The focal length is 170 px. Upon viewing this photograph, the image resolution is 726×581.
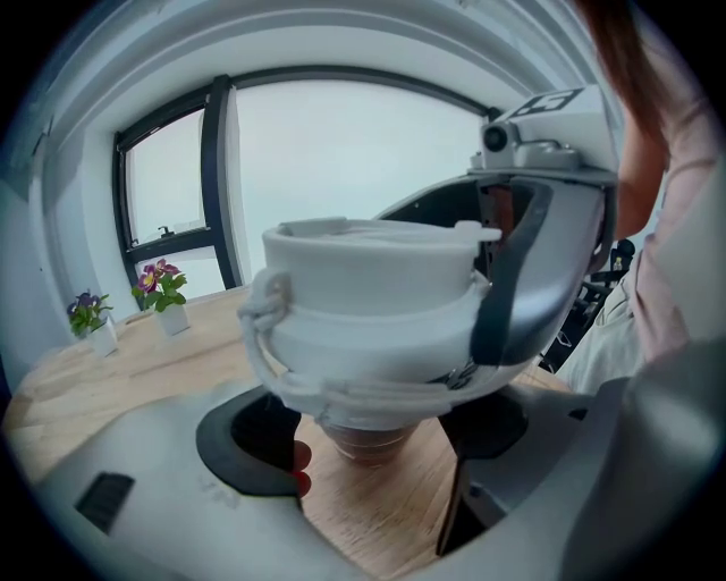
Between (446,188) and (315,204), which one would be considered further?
(315,204)

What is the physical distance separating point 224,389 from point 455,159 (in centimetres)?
140.4

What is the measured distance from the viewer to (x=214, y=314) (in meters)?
0.323

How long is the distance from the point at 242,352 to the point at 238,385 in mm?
66

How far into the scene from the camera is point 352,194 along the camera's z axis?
86.4 cm

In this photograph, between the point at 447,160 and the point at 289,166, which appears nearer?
the point at 289,166

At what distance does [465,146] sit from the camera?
0.833 m

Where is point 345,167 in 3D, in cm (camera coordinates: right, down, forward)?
(-10.7, -64.3, 79.6)

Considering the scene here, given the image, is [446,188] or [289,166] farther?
[289,166]

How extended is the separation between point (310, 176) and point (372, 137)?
15.74 inches

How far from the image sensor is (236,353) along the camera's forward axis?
0.747ft

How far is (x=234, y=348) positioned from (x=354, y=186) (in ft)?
2.986

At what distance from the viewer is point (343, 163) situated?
786mm

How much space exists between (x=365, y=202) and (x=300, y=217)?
0.371 metres

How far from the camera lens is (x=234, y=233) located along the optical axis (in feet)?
2.588

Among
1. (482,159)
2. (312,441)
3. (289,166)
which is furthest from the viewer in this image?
(289,166)

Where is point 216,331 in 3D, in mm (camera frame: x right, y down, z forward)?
(-295, 87, 269)

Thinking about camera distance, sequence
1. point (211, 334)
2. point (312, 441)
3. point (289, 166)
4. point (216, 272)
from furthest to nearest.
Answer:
point (216, 272)
point (289, 166)
point (211, 334)
point (312, 441)

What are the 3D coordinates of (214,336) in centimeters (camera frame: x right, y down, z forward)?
(-28.6, 9.2, 25.6)

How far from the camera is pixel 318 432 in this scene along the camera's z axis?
0.461 ft

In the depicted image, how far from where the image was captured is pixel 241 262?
867 mm

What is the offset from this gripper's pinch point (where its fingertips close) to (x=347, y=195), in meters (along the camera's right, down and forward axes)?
(-0.106, -0.557, 0.752)

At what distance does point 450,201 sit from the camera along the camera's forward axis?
0.361ft

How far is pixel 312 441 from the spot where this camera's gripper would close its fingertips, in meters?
0.117

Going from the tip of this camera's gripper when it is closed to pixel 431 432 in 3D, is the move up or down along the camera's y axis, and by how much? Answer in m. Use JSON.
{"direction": "down", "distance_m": 0.096}

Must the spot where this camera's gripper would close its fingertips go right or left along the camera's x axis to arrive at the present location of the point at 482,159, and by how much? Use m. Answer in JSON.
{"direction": "right", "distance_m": 0.080}

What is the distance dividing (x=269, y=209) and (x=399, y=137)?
826mm
